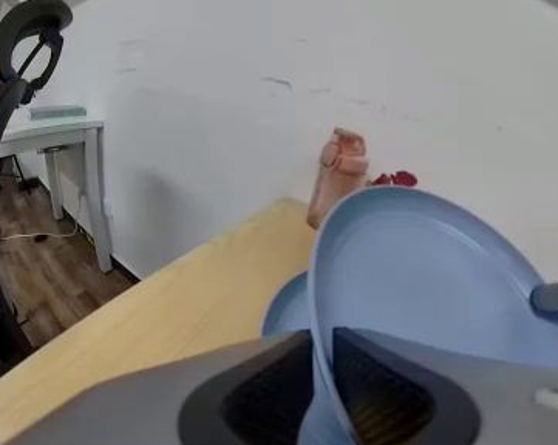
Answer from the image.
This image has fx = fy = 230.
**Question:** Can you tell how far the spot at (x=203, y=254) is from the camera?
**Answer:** 298 millimeters

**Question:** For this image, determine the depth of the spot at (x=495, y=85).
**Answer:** 266 millimeters

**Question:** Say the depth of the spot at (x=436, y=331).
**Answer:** 140 millimeters

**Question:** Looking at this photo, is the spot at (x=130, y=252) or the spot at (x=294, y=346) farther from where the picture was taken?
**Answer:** the spot at (x=130, y=252)

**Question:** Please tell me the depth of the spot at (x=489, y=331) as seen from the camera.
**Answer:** 134 millimeters

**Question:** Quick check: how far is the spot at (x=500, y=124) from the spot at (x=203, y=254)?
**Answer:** 538 millimeters

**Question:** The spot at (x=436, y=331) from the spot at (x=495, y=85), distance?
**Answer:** 441 millimeters

